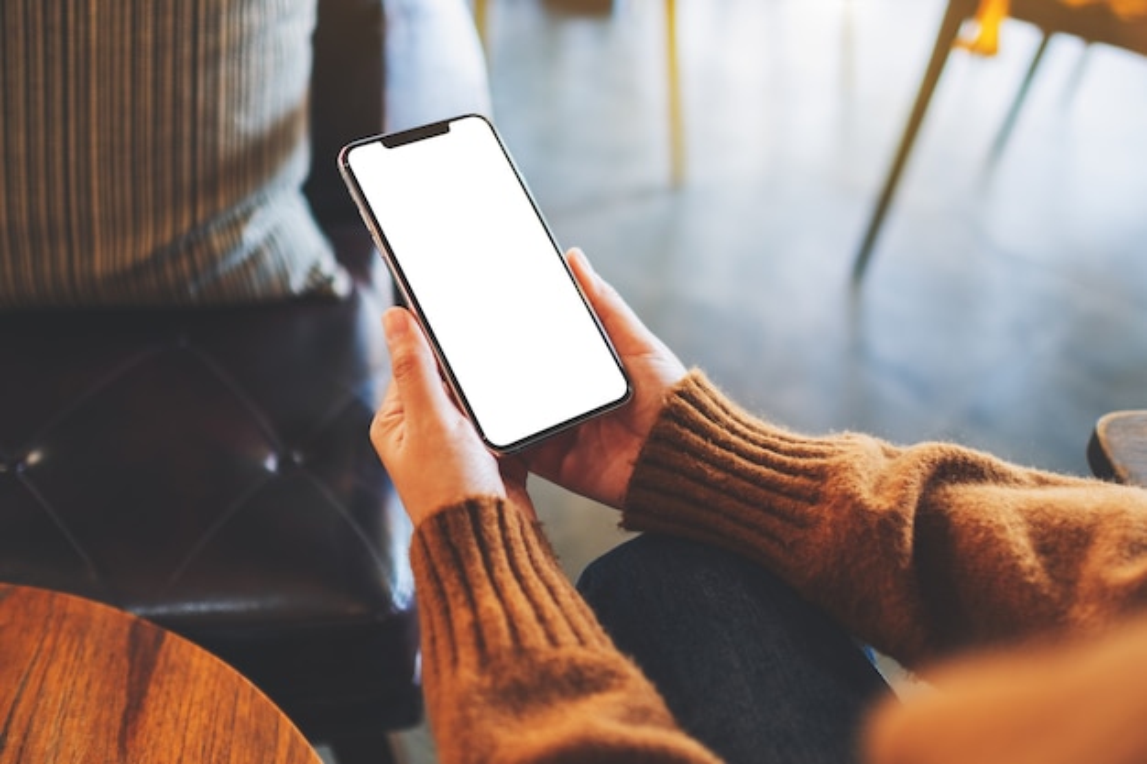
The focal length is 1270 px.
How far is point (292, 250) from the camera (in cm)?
64.1
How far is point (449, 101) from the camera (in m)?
0.674
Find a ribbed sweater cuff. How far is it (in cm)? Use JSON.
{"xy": [730, 479], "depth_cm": 51.1}
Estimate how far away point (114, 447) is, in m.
0.584
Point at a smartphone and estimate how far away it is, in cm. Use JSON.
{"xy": [486, 281], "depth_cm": 56.4}
